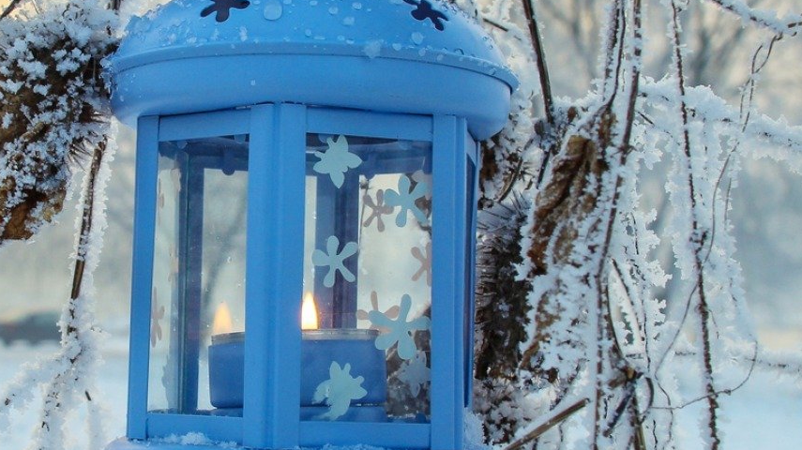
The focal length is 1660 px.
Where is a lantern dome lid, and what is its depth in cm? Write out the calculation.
Pixel: (311, 52)
Endpoints: (117, 49), (503, 60)
Size in pixels = sqrt((503 - 117)^2 + (60 - 49)^2) = 386 px
Actual size ≈ 10.3 cm
Depth = focal length * actual size / size in pixels = 1660 * 10.3 / 386 = 44.3 cm
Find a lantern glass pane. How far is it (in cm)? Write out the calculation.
Pixel: (366, 277)
Endpoints: (366, 137), (366, 418)
Size in pixels = 418 - 137 = 281 px
Actual size ≈ 7.7 cm
Depth = focal length * actual size / size in pixels = 1660 * 7.7 / 281 = 45.5 cm
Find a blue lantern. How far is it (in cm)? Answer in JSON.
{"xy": [308, 195], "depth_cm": 44.9}
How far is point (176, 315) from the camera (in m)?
0.473
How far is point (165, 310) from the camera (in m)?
0.476
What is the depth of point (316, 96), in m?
0.434
